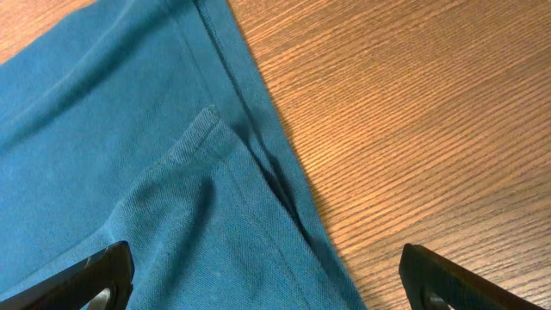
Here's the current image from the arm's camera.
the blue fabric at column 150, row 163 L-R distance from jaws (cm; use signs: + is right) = -9
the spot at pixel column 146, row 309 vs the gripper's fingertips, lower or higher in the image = lower
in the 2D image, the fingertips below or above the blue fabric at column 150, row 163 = below
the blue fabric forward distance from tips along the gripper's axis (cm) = 10
